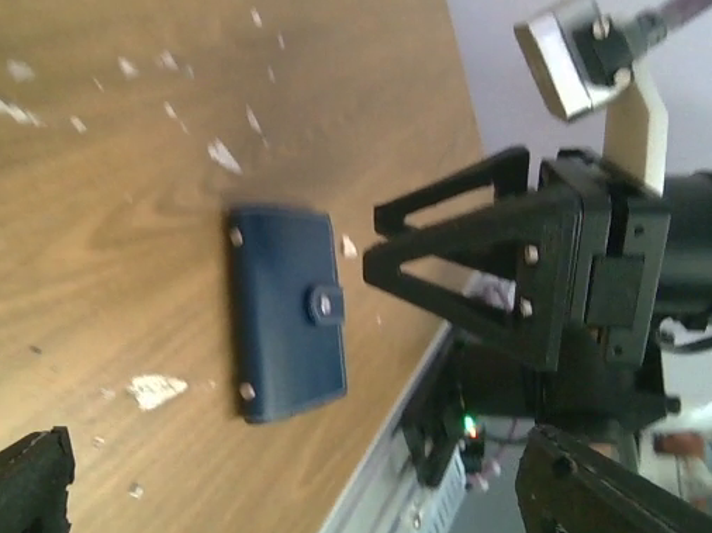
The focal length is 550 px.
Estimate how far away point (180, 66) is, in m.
0.257
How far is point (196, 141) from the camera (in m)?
0.260
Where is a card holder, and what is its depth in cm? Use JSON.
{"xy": [287, 304], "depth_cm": 27.5}
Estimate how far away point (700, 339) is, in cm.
35.8
